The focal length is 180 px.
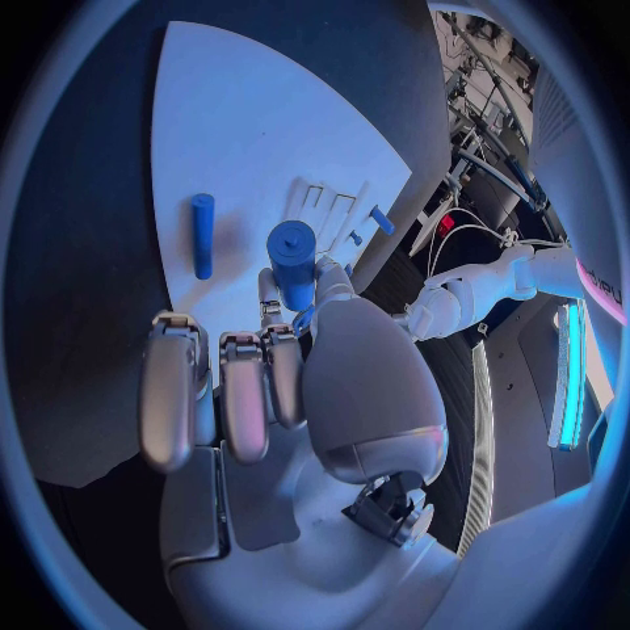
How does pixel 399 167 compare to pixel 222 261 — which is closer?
pixel 222 261

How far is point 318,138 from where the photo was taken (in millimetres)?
115

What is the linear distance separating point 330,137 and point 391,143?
0.125 metres

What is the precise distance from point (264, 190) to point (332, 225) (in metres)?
0.095

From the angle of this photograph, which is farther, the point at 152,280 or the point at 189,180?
the point at 152,280

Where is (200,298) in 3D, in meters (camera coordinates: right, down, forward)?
(-0.102, -0.012, 0.145)

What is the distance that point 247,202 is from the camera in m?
0.117

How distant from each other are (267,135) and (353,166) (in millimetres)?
114

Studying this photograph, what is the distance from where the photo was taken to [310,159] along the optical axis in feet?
0.415

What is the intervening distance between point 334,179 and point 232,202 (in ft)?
0.352

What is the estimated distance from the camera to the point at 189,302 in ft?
0.449

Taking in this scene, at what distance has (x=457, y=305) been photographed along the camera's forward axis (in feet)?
0.901

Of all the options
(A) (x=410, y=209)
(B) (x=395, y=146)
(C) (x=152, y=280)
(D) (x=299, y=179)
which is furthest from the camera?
(A) (x=410, y=209)

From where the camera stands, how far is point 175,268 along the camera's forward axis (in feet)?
0.345

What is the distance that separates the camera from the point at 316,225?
0.177m

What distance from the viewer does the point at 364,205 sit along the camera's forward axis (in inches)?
9.37

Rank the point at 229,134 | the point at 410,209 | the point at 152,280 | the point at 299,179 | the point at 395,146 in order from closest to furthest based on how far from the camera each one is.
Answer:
the point at 229,134, the point at 152,280, the point at 299,179, the point at 395,146, the point at 410,209

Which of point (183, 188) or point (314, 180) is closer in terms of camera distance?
point (183, 188)

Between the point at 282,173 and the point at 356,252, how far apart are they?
269 mm

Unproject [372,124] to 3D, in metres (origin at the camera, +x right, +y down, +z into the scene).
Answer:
(0.064, -0.159, 0.136)

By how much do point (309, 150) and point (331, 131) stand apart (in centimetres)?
2.5

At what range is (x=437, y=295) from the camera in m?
0.289

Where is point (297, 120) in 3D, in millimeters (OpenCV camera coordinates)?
(-9, -108, 94)
